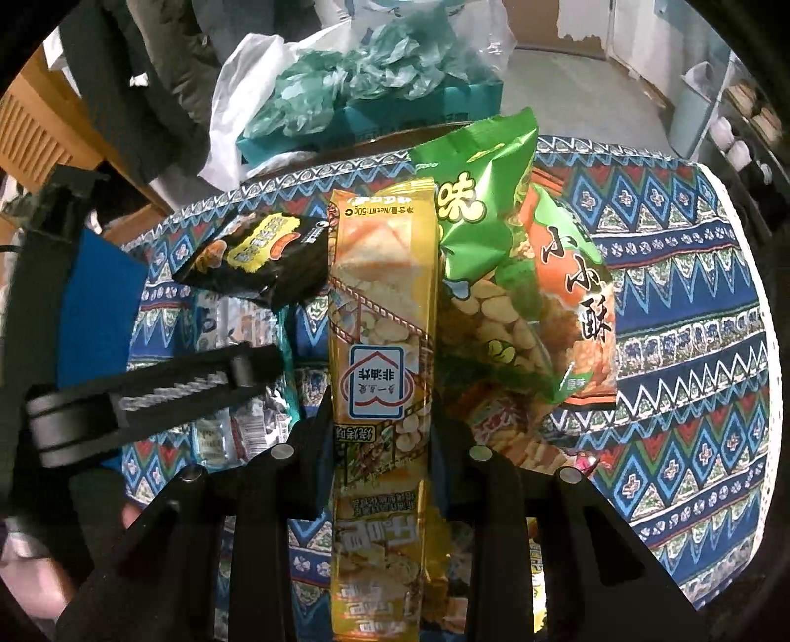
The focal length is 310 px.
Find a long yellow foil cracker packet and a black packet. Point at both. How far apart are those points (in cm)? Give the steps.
Long yellow foil cracker packet: pixel (385, 246), depth ≈ 10.3 cm
Black packet: pixel (267, 259), depth ≈ 18.5 cm
Difference across the image ≈ 7.7 cm
Depth difference = 18.5 − 10.3 = 8.2 cm
Total distance = √(difference across the image² + depth difference²) = √(7.7² + 8.2²) = 11.2 cm
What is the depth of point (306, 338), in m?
0.207
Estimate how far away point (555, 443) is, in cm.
15.0
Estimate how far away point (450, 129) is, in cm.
32.5
